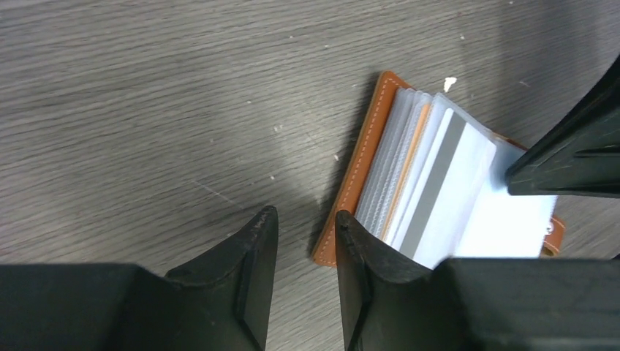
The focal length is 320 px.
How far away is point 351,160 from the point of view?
0.16 m

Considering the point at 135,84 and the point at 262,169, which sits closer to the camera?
the point at 135,84

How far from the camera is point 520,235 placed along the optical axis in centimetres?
19.7

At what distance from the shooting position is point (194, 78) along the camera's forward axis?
0.13 meters

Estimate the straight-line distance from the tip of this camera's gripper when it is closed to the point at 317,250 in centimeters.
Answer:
2.2

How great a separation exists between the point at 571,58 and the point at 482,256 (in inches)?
6.09

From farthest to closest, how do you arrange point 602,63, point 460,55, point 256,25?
point 602,63
point 460,55
point 256,25

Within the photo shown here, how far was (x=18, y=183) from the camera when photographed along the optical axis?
11.3 cm

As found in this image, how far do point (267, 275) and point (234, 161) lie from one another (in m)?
0.06

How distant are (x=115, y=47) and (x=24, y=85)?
0.107 feet

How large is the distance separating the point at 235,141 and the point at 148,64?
4.5 cm

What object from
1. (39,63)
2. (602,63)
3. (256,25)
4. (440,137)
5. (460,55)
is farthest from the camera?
(602,63)

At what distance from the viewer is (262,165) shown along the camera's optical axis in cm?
14.6

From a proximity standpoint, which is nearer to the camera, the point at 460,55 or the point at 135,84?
the point at 135,84

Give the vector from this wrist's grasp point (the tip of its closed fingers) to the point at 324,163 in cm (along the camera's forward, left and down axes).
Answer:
(0.9, -1.0, -2.5)

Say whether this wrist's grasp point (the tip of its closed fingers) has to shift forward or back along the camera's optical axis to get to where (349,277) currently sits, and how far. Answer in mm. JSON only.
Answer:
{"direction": "back", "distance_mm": 62}

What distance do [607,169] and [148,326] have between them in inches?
8.37

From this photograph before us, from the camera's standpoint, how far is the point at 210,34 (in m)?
0.13

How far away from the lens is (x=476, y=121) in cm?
17.5

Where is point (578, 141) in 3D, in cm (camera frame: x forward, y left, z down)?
(15.8, -13.6, -1.8)

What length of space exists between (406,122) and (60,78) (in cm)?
14.4

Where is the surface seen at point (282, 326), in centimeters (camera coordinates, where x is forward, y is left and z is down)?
(16.2, 1.4, 7.7)

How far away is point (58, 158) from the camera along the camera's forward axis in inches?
4.60

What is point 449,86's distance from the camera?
0.595 ft

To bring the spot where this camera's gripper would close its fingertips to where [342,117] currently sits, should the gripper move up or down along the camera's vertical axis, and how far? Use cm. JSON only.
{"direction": "up", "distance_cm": 4.8}

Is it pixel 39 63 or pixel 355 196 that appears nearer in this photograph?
pixel 39 63

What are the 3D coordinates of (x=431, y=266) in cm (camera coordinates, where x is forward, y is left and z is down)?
(17.0, -6.6, 4.8)
